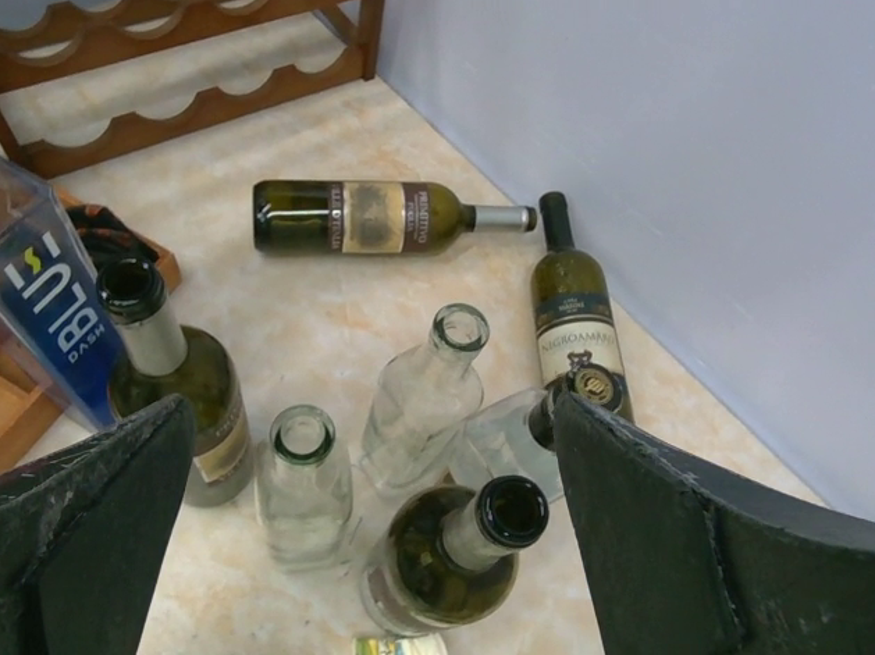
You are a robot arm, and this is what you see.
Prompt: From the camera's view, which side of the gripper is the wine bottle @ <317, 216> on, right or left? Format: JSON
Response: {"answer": "left"}

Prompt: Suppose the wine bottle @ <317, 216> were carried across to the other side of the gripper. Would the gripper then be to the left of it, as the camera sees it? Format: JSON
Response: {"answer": "yes"}

